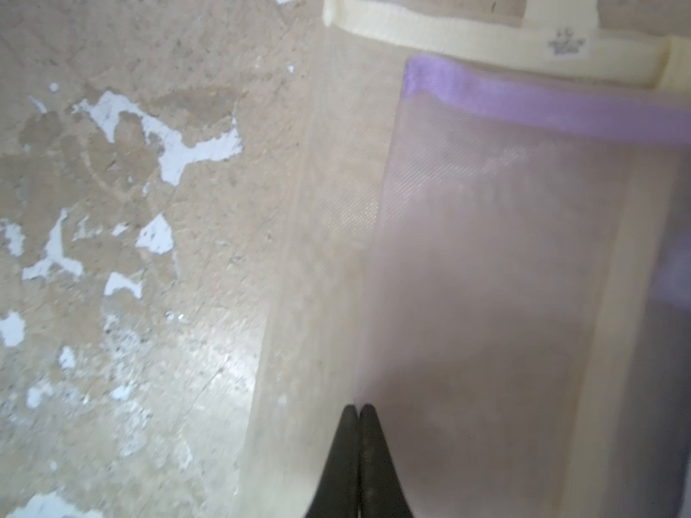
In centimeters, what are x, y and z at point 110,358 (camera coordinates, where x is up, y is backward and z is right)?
(-3.7, -11.8, -9.2)

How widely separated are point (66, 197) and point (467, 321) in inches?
6.31

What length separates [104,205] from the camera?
118 millimetres

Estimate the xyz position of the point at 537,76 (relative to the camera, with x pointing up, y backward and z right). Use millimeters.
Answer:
(56, -92, 63)

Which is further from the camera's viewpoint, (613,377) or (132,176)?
(132,176)

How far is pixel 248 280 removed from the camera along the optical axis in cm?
10.9

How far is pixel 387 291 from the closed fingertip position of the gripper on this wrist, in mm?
42

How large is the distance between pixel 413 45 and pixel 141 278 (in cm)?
12.8

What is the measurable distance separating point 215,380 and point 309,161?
8.4 cm

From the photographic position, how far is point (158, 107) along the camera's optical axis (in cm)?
11.4

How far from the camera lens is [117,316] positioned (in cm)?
11.8

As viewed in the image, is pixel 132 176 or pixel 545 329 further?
pixel 132 176

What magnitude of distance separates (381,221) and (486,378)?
0.062 m

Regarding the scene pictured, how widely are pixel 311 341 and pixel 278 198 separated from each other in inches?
1.98

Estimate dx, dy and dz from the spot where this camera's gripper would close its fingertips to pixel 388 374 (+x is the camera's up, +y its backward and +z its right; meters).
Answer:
(0.012, -0.007, 0.011)

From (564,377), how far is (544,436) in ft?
0.066

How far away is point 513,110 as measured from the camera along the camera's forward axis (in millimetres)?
93

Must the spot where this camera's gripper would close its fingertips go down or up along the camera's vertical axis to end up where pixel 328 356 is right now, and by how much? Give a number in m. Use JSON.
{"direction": "up", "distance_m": 0.017}

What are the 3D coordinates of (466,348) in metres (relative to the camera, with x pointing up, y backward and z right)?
(-0.029, -0.099, 0.042)

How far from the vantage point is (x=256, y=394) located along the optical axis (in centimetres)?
11.0

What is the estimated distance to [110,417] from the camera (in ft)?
0.390

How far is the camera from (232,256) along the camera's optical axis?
11.0cm

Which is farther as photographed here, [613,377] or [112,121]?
[112,121]

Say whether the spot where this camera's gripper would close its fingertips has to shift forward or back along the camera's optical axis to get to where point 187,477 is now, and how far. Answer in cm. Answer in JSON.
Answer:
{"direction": "forward", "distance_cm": 1.9}

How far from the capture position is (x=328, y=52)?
104 millimetres
